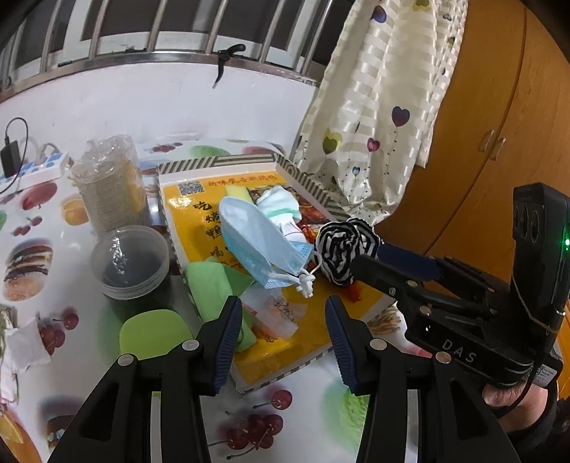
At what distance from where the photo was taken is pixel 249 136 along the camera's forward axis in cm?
59.5

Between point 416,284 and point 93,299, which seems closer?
point 416,284

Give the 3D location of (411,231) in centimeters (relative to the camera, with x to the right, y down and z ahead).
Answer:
(55.0, -0.6, 88.3)

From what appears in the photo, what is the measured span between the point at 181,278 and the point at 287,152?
0.592 meters

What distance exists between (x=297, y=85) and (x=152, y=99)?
39.0 cm

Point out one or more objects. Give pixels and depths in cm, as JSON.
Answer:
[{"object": "yellow tray", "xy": [195, 213], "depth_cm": 28.4}]

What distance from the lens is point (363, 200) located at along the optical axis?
0.761 meters

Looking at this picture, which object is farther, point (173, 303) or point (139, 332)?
point (173, 303)

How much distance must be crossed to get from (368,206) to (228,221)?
67.9cm

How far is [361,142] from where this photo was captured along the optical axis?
66.4 centimetres

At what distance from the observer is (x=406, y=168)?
0.612 metres

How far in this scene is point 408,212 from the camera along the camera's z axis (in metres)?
0.879

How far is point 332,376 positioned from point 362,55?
0.682 metres

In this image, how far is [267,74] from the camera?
0.493m

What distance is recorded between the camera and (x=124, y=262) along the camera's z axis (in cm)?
14.2

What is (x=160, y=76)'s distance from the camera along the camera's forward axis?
362mm

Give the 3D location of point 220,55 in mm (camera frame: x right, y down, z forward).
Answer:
(-148, -417, 398)

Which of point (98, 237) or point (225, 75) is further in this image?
point (225, 75)
